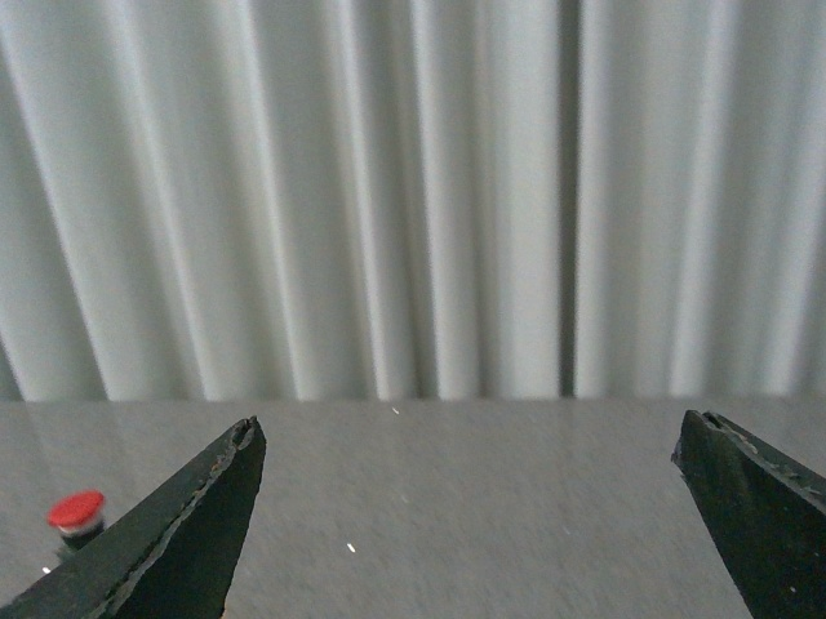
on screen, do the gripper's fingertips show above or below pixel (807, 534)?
Above.
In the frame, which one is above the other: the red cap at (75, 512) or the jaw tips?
The jaw tips.
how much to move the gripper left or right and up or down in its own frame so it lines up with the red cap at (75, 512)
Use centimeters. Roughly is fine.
Left 27 cm, down 25 cm.
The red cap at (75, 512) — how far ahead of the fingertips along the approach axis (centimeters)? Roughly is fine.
18 cm.
